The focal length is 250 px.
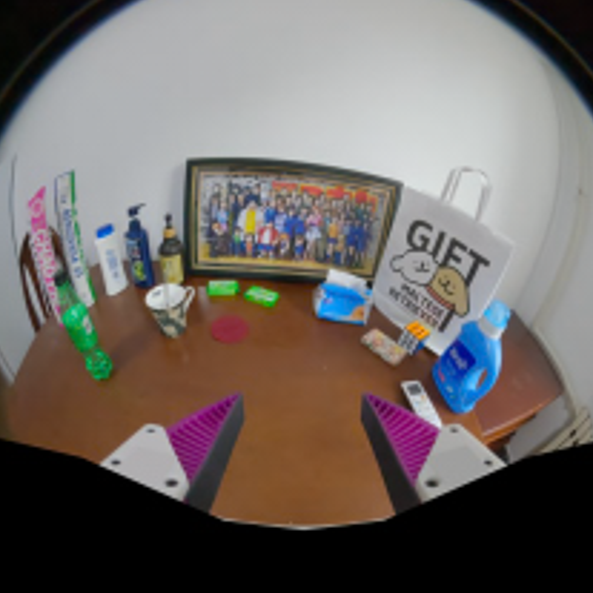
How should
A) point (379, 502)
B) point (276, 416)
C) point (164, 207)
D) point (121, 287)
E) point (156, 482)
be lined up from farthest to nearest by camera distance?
point (164, 207)
point (121, 287)
point (276, 416)
point (379, 502)
point (156, 482)

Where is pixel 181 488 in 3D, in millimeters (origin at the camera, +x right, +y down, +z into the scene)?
(-39, 64, 58)

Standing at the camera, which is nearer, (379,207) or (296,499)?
(296,499)

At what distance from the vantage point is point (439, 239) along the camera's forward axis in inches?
19.64

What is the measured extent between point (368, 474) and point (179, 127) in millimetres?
942

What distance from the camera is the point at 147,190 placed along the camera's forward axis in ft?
2.10

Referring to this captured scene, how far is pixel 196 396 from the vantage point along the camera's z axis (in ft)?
1.35

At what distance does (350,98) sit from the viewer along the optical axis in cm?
54.1

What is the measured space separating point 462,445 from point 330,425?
36.8 centimetres

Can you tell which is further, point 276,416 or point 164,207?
point 164,207

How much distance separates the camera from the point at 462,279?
0.47 meters

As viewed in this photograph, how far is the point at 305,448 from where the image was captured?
1.180ft

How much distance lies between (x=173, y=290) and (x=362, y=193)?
0.57m

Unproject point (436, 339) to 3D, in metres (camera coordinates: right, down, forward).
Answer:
(0.355, 0.107, 0.558)

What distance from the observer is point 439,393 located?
1.541ft

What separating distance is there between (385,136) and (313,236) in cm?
39.5

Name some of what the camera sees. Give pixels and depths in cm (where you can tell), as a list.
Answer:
- cup [170, 307]
- gift bag [442, 270]: 51.2 cm
- green bottle [87, 336]
- blue container [474, 362]: 38.9 cm
- wooden table [285, 385]: 46.3 cm

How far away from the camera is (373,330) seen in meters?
0.60
